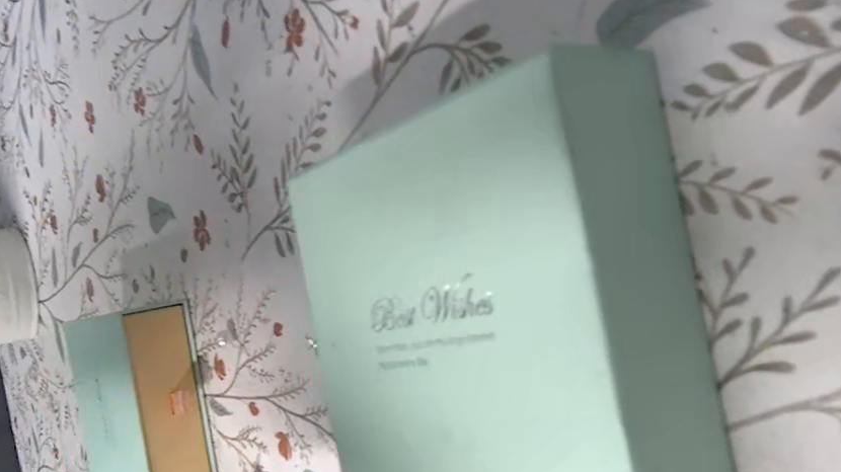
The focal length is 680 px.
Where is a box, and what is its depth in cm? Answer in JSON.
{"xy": [515, 362], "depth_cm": 14.2}
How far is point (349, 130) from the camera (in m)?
0.228
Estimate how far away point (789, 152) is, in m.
0.128
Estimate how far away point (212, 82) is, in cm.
29.3
